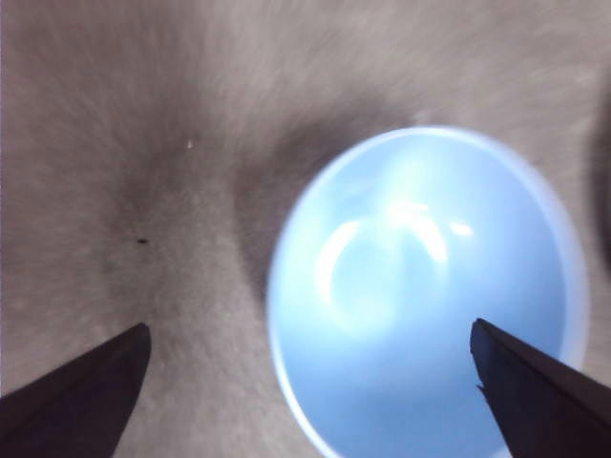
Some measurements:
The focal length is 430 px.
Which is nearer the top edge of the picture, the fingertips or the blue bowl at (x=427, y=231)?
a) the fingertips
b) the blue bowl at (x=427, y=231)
b
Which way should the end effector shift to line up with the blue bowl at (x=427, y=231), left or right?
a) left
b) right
b
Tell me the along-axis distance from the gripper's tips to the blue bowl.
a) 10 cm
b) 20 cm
a
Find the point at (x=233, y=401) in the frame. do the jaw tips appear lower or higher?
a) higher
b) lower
a
